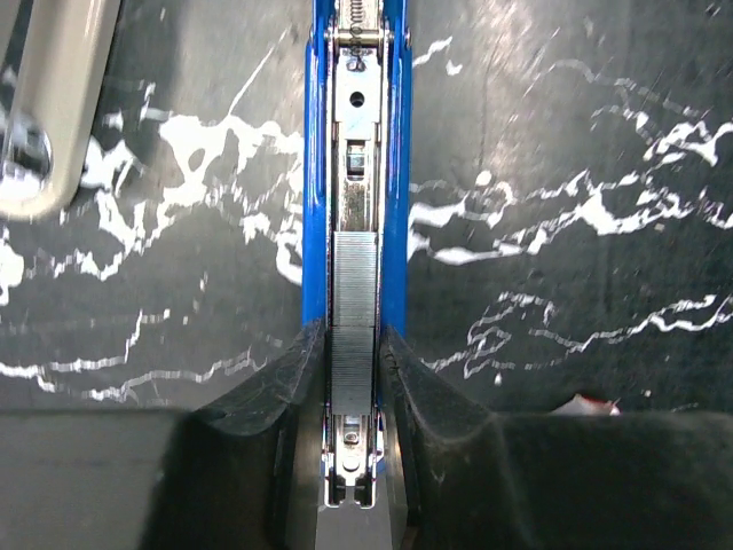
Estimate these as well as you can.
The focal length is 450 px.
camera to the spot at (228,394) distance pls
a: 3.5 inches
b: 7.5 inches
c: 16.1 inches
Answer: a
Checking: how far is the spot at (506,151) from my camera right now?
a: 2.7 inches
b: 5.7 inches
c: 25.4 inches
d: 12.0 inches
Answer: b
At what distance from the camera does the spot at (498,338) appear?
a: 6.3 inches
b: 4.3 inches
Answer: a
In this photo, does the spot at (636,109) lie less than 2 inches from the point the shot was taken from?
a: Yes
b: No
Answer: b
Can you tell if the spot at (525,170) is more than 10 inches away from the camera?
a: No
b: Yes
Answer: a
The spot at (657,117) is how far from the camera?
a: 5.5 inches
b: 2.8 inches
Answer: a
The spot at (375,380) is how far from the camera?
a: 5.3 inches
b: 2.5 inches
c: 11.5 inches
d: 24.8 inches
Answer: a
